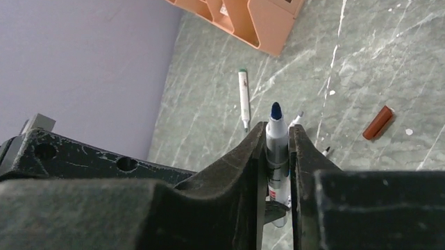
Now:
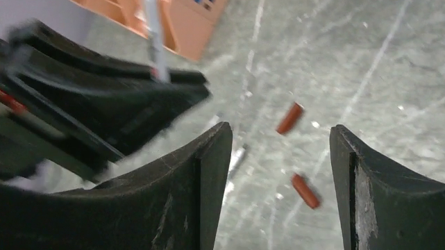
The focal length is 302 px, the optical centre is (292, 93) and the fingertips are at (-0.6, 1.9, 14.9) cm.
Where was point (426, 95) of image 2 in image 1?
out of view
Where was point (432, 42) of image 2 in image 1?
out of view
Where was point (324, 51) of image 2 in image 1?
[421, 46]
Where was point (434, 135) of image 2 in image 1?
out of view
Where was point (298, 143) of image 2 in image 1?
[388, 151]
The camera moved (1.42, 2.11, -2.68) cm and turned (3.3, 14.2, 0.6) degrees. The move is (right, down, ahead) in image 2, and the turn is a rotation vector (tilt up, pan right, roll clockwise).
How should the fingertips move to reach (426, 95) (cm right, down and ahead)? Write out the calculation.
In image 1: out of view, so can't triangulate
Depth by eye ≈ 30.3 cm
Right of the camera ≈ 13.6 cm
Down from the camera ≈ 0.2 cm
Offset = (right, down, depth) - fingertips = (13.6, 0.2, 30.3) - (-0.6, 1.9, 14.9) = (14.2, -1.7, 15.4) cm
Would the fingertips close on that exact spot? no
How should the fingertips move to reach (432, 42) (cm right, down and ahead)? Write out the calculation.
In image 1: out of view, so can't triangulate
Depth by eye ≈ 31.3 cm
Right of the camera ≈ 14.7 cm
Down from the camera ≈ -5.4 cm
Offset = (right, down, depth) - fingertips = (14.7, -5.4, 31.3) - (-0.6, 1.9, 14.9) = (15.3, -7.3, 16.4) cm
Would the fingertips close on that exact spot? no
